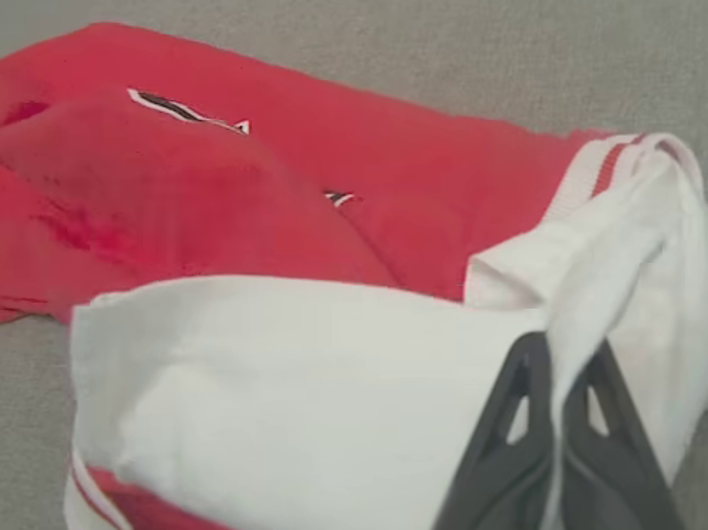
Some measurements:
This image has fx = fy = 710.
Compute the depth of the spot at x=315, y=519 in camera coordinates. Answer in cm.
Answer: About 12 centimetres.
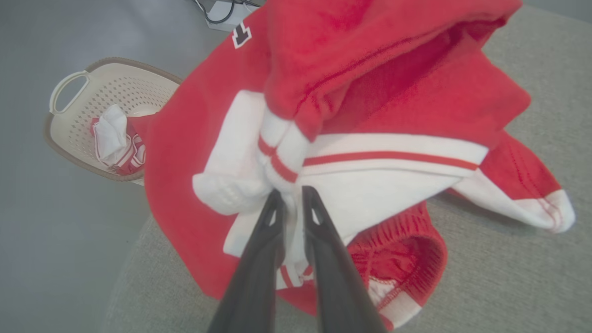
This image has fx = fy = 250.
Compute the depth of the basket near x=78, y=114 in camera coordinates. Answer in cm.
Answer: About 56 centimetres.
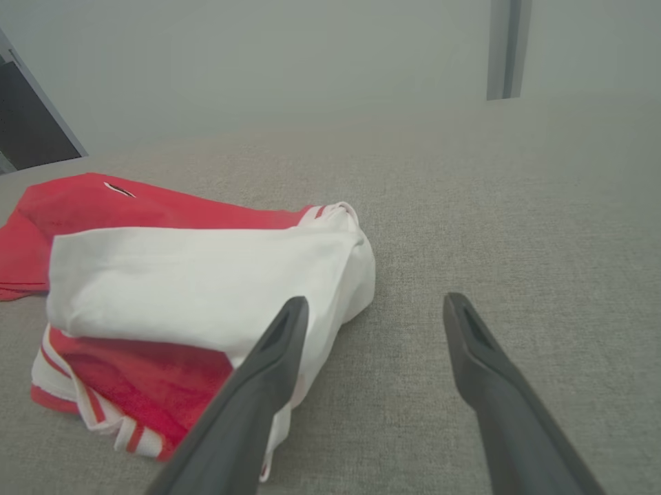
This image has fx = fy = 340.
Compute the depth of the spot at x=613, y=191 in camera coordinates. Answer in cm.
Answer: About 21 centimetres.
